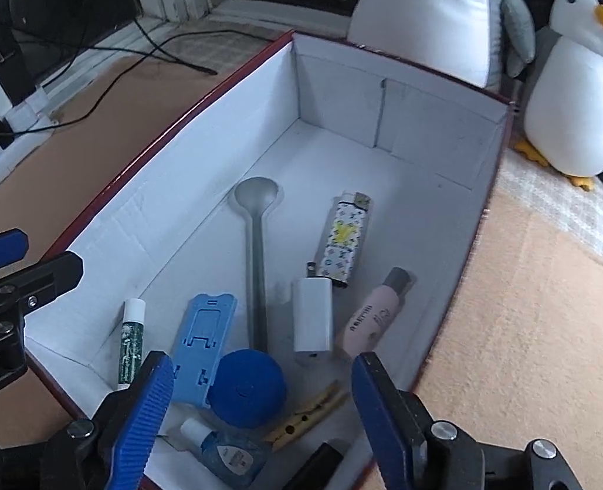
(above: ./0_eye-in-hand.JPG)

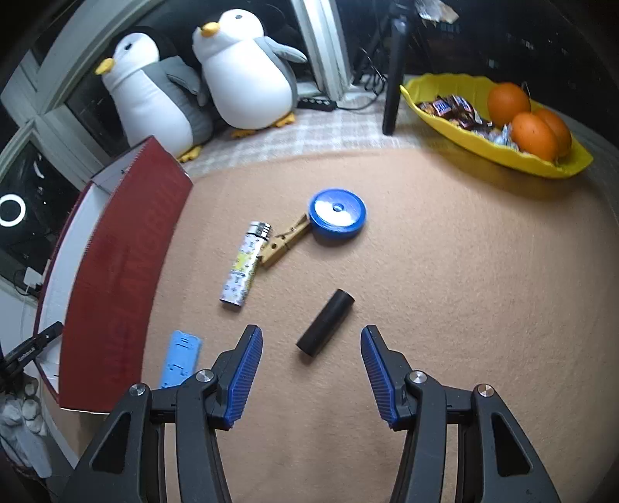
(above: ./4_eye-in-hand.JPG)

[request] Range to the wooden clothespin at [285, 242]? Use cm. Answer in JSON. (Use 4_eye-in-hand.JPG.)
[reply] {"result_cm": 20.3}
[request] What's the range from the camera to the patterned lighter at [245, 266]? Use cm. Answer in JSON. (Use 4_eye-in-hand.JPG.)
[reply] {"result_cm": 20.4}
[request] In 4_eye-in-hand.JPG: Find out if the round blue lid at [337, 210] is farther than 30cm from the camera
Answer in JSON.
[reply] {"result": false}
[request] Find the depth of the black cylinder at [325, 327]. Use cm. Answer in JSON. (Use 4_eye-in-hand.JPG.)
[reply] {"result_cm": 16.3}
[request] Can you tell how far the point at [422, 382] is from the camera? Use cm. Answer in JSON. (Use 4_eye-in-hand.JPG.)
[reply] {"result_cm": 7.1}
